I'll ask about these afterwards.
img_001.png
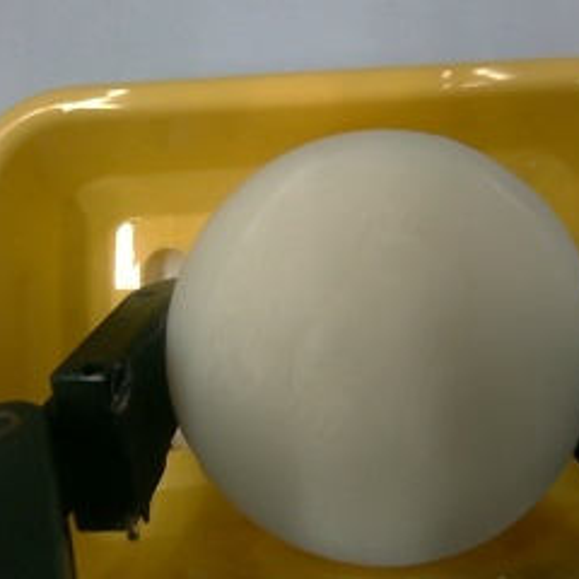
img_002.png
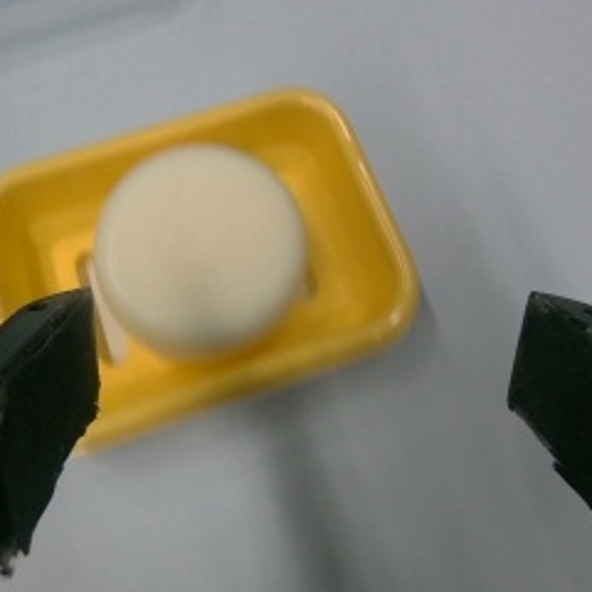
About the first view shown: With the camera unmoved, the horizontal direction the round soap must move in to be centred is left.
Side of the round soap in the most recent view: left.
